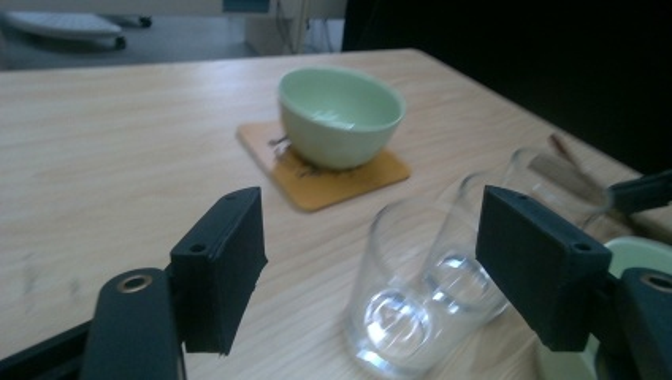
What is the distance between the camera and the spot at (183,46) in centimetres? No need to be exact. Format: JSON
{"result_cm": 185}
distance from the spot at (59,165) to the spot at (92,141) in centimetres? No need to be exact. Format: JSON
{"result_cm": 4}
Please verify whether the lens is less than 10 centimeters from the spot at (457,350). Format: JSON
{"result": false}
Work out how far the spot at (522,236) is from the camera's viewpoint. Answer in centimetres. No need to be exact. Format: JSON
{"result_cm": 8}
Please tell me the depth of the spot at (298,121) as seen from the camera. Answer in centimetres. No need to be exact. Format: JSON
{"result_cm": 28}
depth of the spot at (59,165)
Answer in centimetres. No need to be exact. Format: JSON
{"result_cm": 27}
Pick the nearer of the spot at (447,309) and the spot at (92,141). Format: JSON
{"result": "spot at (447,309)"}
